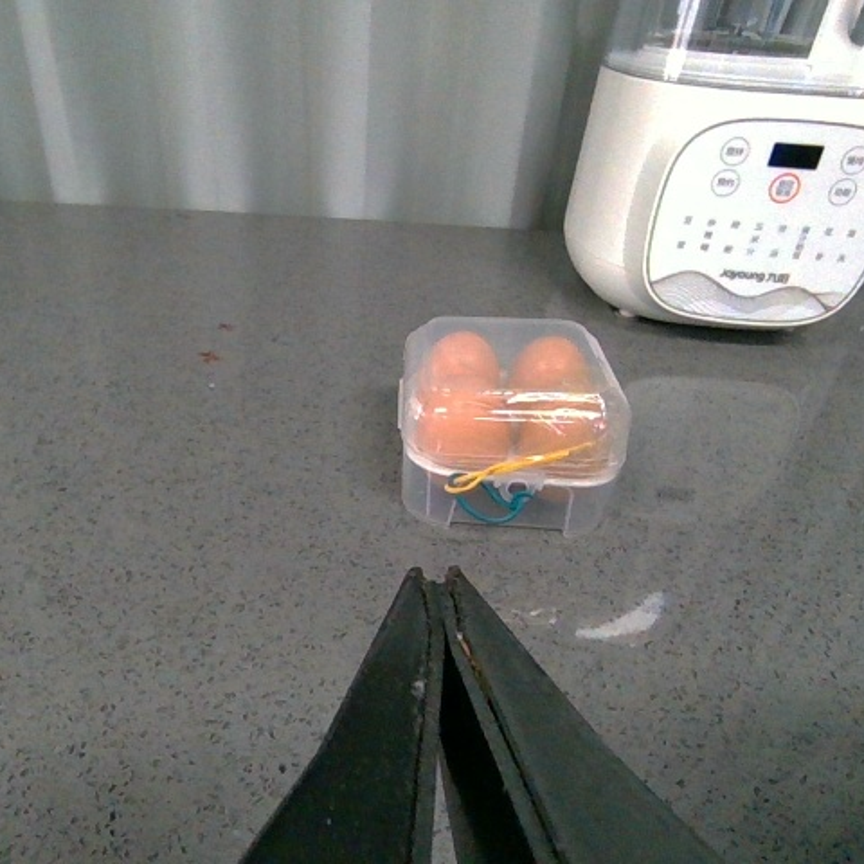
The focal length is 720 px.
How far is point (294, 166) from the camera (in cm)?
71.6
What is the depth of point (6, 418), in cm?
38.4
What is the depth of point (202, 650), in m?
0.26
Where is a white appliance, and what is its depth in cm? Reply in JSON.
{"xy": [753, 125], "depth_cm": 43.1}
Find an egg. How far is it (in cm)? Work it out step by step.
Position in the image: (461, 360)
Opposite edges: (425, 360), (497, 360)
Span in pixels = 497 - 425 = 72 px
Real span ~ 3.5 cm
Distance = focal length * real span / span in pixels = 720 * 3.5 / 72 = 35.0 cm
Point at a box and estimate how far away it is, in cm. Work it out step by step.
Position in the image: (513, 405)
Opposite edges: (398, 418), (626, 428)
Span in pixels = sqrt((626 - 398)**2 + (428 - 418)**2) = 228 px
Real span ~ 9.8 cm
Distance = focal length * real span / span in pixels = 720 * 9.8 / 228 = 30.9 cm
